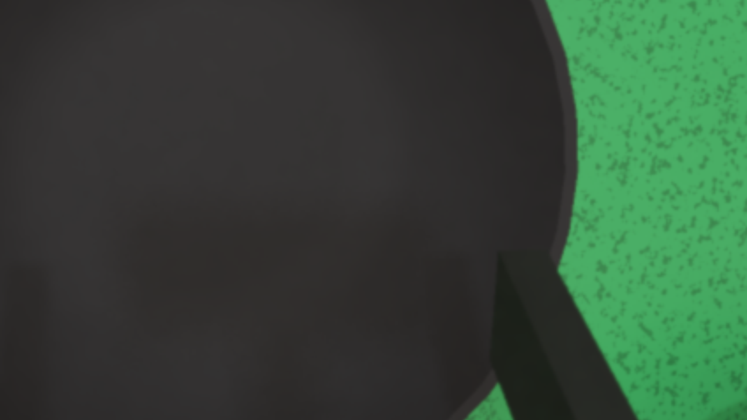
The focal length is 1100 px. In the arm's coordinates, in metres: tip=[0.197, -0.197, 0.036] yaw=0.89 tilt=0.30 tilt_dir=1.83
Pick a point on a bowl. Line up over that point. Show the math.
Bowl: pixel (212, 150)
Spot straight below the gripper: (161, 188)
Gap right in the image ≈ 0.012 m
Gap up in the image ≈ 0.007 m
Image right, in the arm's axes = (cos(yaw), sin(yaw)) = (cos(0.89), sin(0.89)) = (0.629, 0.777)
Image up, in the arm's axes = (-sin(yaw), cos(yaw)) = (-0.777, 0.629)
Move = gap right · image right + gap up · image up = 0.012 · (0.629, 0.777) + 0.007 · (-0.777, 0.629) = (0.002, 0.014) m
New position = tip + move = (0.197, -0.197) + (0.002, 0.014) = (0.199, -0.183) m
Distance to move = √(0.002² + 0.014²) = 0.014 m
Lined up before moving (within 0.02 m)? 0.014 < 0.02, so yes
